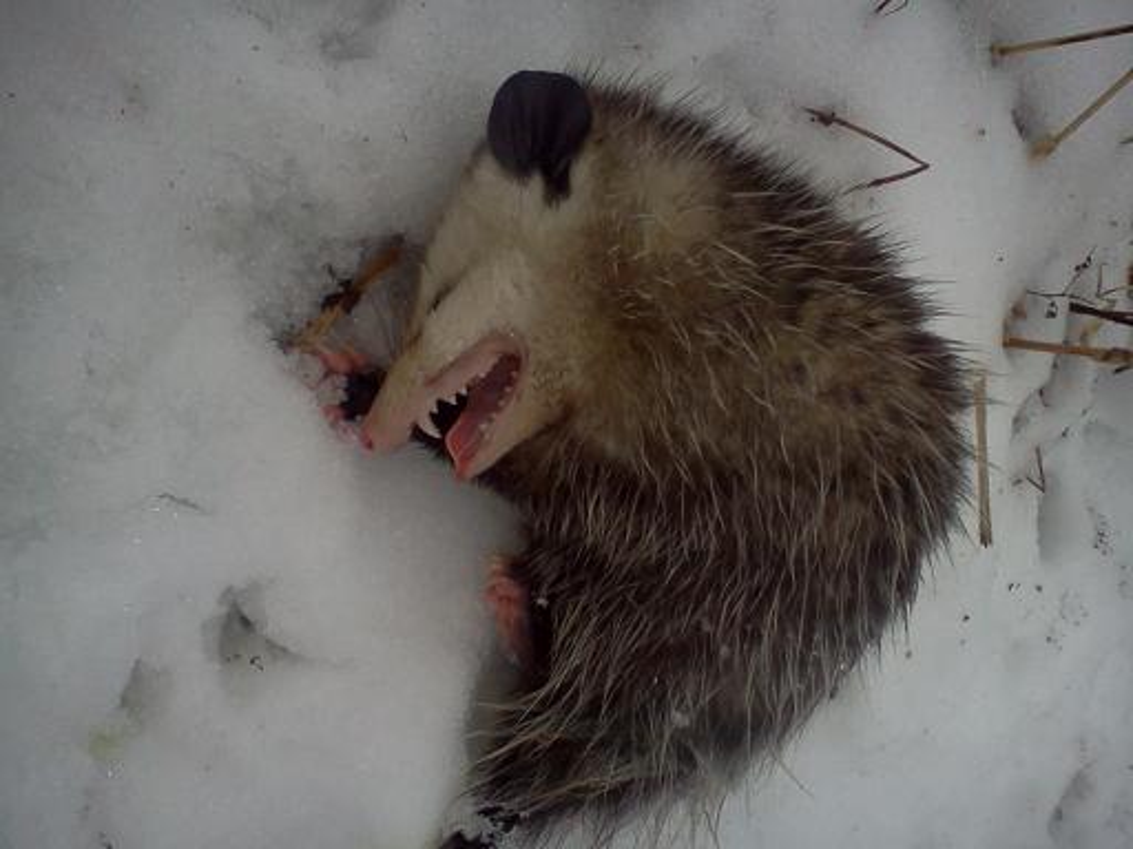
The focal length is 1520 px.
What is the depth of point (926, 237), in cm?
71.4
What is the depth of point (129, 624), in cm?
59.5
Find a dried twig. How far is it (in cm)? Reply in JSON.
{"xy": [983, 463], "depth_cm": 67.5}
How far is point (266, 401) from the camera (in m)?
0.617
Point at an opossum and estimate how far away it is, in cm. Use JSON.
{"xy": [669, 443], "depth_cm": 58.3}
